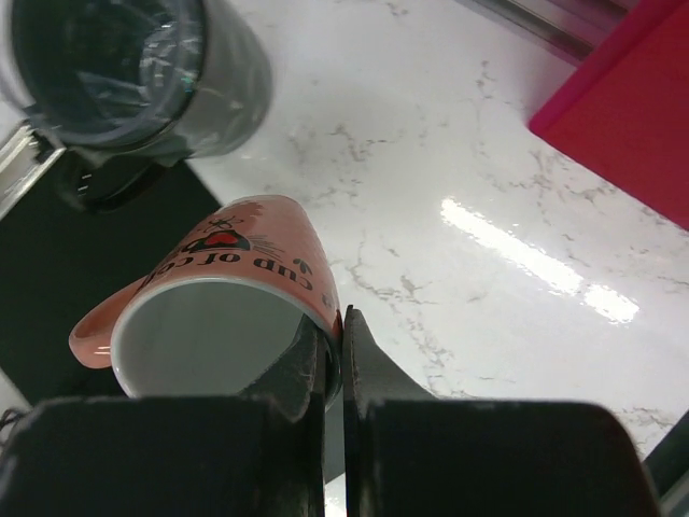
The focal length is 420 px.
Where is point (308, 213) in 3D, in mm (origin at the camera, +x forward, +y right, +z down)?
(253, -20, -27)

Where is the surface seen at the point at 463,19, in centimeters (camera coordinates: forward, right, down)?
(22.3, 6.5, -12.8)

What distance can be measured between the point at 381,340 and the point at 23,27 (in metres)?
0.230

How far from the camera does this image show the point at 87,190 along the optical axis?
0.196 metres

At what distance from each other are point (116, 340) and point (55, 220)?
0.211m

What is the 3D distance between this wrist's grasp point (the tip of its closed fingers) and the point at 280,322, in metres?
0.025

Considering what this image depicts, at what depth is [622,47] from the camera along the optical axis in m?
0.158

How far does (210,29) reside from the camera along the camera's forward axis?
16.0cm

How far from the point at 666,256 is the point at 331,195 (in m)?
0.188

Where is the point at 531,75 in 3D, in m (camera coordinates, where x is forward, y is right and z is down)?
(0.222, 0.101, -0.098)

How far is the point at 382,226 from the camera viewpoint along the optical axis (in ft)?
0.811

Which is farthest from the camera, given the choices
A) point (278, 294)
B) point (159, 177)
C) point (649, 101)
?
point (159, 177)

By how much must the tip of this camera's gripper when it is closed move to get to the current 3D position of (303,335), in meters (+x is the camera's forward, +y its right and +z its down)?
(-0.035, -0.009, 0.000)

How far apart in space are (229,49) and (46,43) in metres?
0.081

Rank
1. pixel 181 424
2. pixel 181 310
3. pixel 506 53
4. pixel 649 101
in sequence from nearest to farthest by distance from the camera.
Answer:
pixel 181 424 → pixel 181 310 → pixel 649 101 → pixel 506 53

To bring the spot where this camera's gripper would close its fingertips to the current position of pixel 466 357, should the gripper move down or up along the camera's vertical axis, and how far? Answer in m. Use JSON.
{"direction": "down", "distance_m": 0.038}

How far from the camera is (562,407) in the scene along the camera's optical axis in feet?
0.112

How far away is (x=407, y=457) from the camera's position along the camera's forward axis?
3.2 centimetres

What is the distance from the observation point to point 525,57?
0.726 ft

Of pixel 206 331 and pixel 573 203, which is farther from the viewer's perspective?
pixel 573 203

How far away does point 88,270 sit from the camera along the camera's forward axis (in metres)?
0.283

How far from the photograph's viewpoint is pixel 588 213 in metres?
0.228

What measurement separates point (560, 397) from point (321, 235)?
172 millimetres

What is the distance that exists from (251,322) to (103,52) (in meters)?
0.165

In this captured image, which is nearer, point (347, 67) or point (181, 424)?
point (181, 424)

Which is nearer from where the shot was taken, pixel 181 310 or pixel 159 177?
pixel 181 310

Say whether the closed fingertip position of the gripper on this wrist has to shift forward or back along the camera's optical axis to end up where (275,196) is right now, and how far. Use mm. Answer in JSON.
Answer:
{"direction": "forward", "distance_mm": 47}
